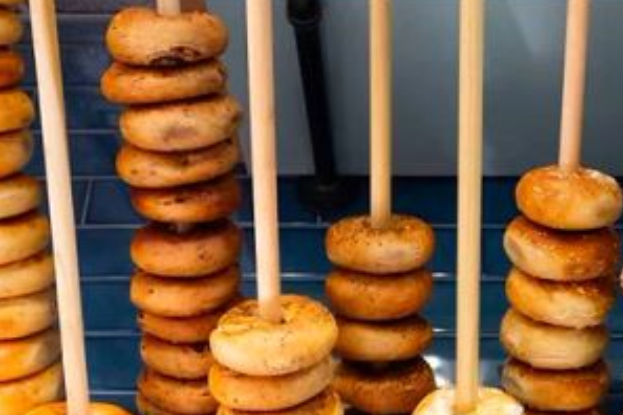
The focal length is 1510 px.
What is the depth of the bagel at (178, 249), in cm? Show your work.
Endpoints: (129, 253), (240, 247)
Real size ≈ 9.0 cm
Size in the image = √((240 − 129)² + (253 − 247)²) = 111 px
Distance = focal length × real size ÷ size in the image = 1510 × 9.0 ÷ 111 = 122.4 cm
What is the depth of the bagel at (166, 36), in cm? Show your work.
Endpoints: (104, 36), (228, 36)
Real size ≈ 9.2 cm
Size in the image = 228 − 104 = 124 px
Distance = focal length × real size ÷ size in the image = 1510 × 9.2 ÷ 124 = 112.0 cm
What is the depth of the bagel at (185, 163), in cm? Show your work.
Endpoints: (116, 167), (239, 162)
Real size ≈ 9.6 cm
Size in the image = √((239 − 116)² + (167 − 162)²) = 123 px
Distance = focal length × real size ÷ size in the image = 1510 × 9.6 ÷ 123 = 117.9 cm
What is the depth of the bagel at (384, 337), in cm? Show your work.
Endpoints: (337, 342), (432, 338)
Real size ≈ 8.0 cm
Size in the image = √((432 − 337)² + (342 − 338)²) = 95 px
Distance = focal length × real size ÷ size in the image = 1510 × 8.0 ÷ 95 = 127.2 cm
